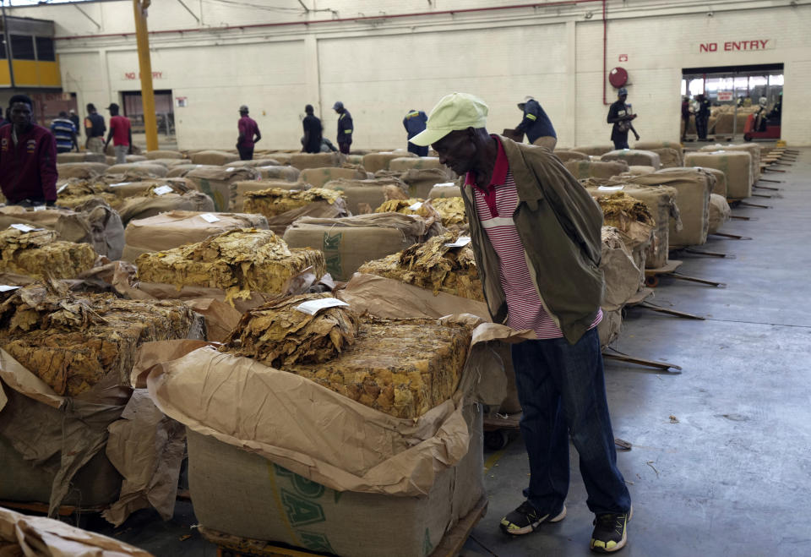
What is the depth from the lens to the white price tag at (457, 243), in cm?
363.7
